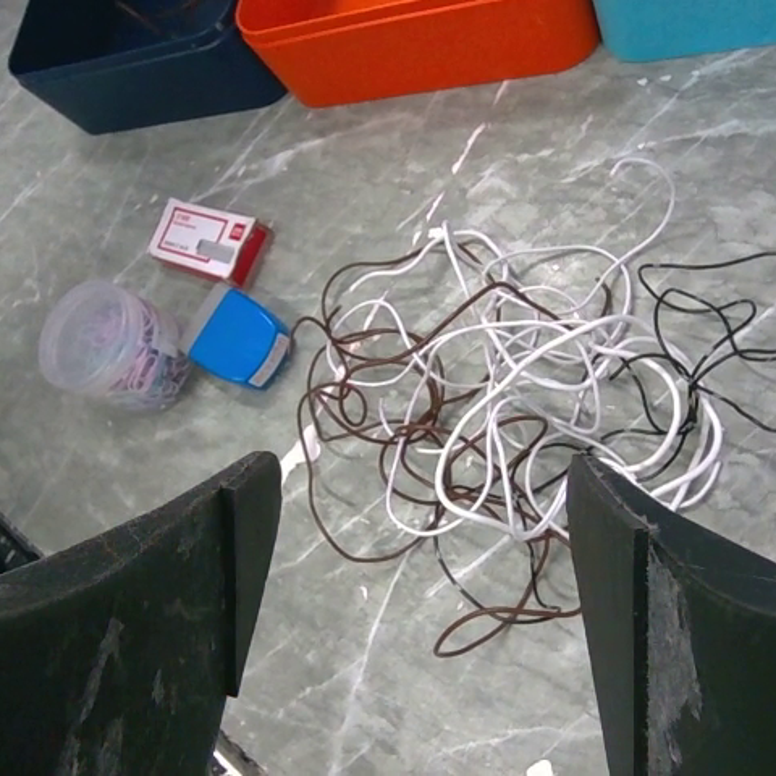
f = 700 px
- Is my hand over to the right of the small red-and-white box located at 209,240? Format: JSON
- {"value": true}
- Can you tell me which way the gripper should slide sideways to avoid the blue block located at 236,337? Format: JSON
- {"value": "right"}
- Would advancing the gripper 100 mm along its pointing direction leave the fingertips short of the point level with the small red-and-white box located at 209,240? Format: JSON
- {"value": true}
